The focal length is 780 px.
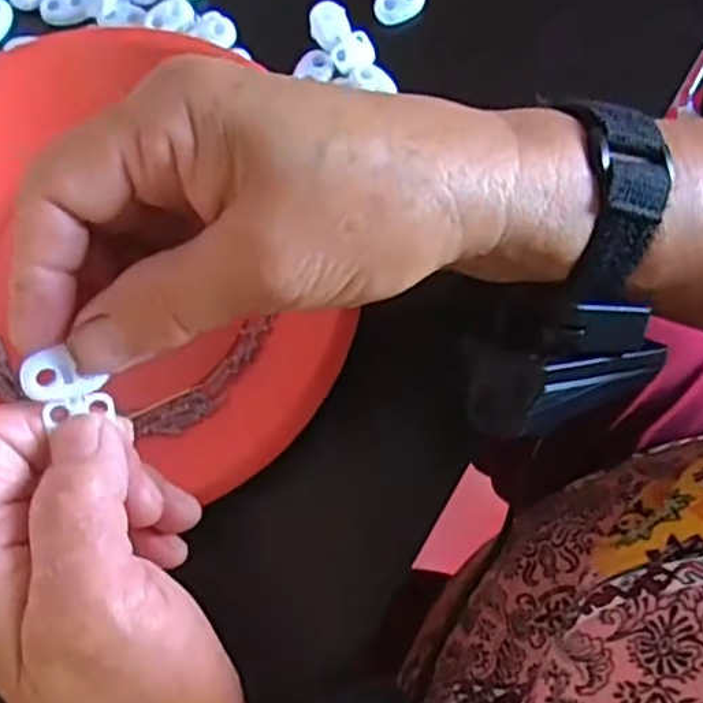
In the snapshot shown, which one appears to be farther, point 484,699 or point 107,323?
point 484,699

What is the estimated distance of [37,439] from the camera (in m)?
0.21

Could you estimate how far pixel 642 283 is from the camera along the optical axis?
9.28 inches

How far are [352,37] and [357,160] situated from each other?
17.5cm

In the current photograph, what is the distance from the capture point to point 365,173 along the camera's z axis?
0.613 feet

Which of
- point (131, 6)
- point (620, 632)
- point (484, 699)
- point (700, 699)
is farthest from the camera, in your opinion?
point (131, 6)

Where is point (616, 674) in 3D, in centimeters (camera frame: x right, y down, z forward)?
(6.9, 8.4, 20.2)

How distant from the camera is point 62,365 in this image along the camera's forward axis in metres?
0.21

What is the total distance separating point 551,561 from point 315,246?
0.18 m

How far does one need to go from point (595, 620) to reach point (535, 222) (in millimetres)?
111

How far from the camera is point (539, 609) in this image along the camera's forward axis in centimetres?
28.8

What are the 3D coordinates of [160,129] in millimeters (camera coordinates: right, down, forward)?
(-45, -52, 185)

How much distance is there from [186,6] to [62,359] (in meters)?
0.20

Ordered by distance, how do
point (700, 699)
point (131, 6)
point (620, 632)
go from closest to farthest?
point (700, 699) → point (620, 632) → point (131, 6)

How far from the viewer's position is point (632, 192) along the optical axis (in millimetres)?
211

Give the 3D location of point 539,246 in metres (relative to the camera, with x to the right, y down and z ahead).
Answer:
(0.051, -0.029, 0.212)

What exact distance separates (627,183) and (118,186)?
5.24 inches

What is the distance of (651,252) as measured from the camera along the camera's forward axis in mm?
226

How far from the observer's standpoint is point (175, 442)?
299 mm

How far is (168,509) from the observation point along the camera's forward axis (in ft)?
0.80

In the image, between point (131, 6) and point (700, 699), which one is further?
point (131, 6)

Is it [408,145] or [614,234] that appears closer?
[408,145]

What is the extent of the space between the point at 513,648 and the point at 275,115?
0.20 m
